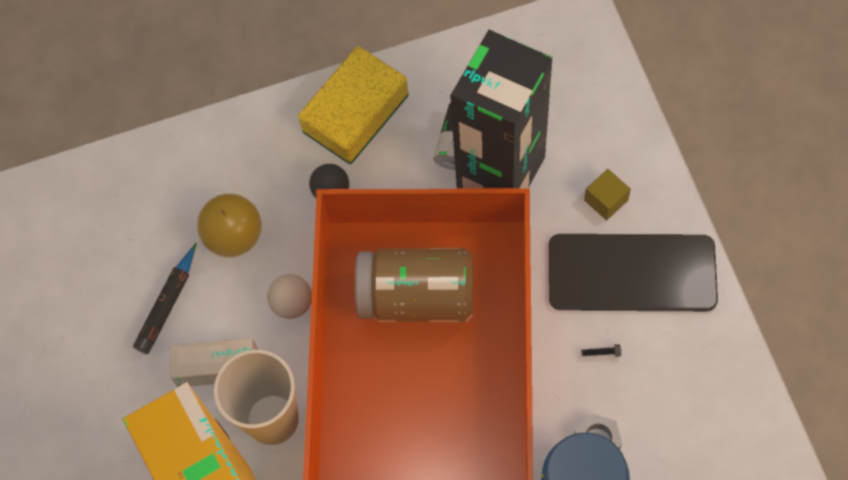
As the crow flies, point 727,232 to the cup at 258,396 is 3 feet.
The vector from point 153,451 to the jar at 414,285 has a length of 1 foot.
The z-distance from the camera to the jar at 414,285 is 4 feet.
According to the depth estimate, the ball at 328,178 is 5 feet from the camera.
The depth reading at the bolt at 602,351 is 4 feet.
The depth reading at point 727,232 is 7 feet.
